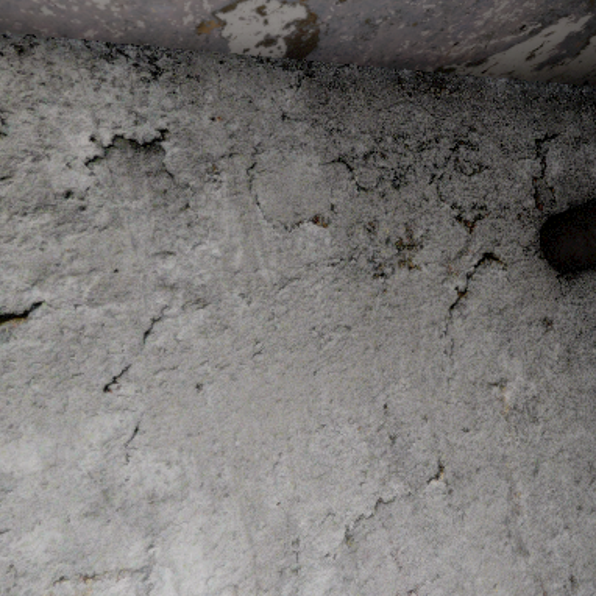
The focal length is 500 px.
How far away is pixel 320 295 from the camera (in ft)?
12.3

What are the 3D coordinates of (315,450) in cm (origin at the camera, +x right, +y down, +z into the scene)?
(14, 109, 345)

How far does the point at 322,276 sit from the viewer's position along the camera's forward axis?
377 centimetres

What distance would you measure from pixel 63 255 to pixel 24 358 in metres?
0.65

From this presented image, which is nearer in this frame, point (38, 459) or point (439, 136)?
point (38, 459)

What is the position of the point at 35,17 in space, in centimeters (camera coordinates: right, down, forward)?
(-156, -166, 323)

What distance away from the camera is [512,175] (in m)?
4.84

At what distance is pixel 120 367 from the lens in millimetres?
3088

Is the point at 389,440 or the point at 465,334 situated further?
the point at 465,334

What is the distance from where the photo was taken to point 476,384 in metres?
4.13

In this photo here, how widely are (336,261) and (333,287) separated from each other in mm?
215

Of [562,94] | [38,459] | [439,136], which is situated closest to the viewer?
[38,459]

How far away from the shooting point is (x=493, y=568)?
3.80 m

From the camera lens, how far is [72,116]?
333 centimetres

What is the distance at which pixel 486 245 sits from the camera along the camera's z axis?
451 cm

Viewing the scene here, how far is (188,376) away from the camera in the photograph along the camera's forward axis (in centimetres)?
323

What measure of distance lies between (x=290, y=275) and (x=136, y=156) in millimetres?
1288

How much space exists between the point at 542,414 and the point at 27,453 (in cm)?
404

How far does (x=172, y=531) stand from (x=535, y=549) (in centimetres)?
306

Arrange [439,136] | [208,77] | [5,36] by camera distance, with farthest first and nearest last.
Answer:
[439,136] > [208,77] > [5,36]

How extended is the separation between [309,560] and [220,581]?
0.61 m

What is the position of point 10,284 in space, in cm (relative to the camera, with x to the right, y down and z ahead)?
(-164, -6, 297)

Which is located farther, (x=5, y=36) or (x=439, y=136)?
(x=439, y=136)
